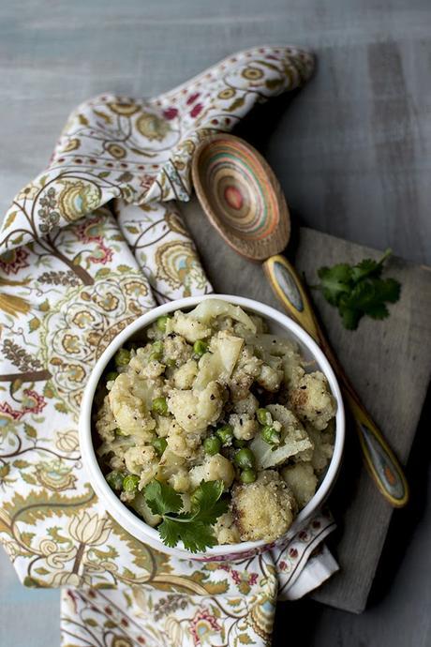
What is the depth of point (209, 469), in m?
0.659
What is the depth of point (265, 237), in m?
0.785
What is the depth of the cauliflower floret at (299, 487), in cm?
68.5
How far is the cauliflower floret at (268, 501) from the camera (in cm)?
66.3
